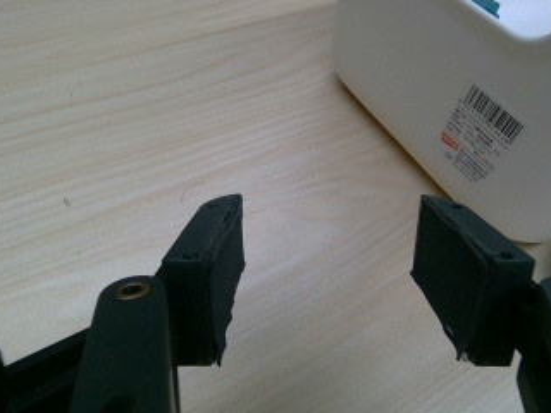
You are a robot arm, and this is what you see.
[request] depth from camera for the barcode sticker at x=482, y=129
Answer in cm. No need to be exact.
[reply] Estimated at 14 cm.
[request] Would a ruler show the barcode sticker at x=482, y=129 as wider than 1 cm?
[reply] yes
